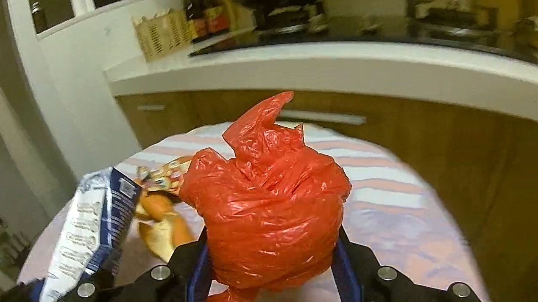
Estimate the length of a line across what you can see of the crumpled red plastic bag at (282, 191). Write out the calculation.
Physical size ≈ 6.9 cm
Opposite edges: (203, 222), (342, 169)
Size in pixels = sqrt((342 - 203)^2 + (222 - 169)^2) = 149 px
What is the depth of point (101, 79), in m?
0.666
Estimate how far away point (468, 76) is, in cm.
23.1
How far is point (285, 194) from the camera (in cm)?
10.6
